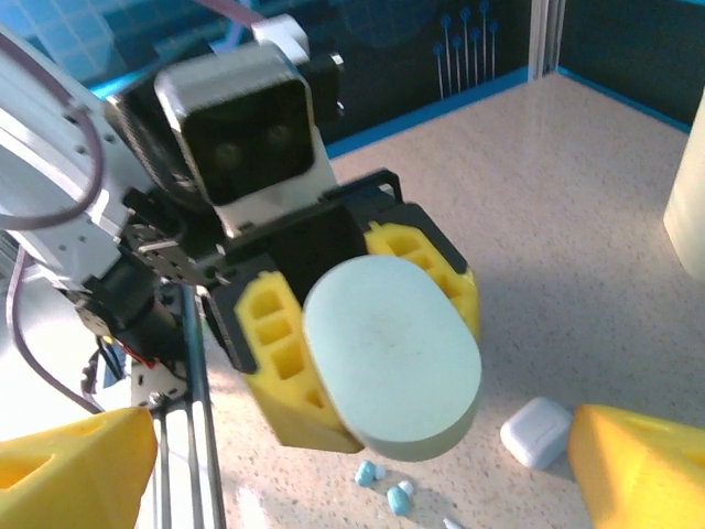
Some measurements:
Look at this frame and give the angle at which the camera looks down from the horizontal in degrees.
approx. 44°
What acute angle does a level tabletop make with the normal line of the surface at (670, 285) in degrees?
approx. 90°
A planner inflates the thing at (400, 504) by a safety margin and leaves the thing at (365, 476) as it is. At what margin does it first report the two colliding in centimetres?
approx. 1.8 centimeters
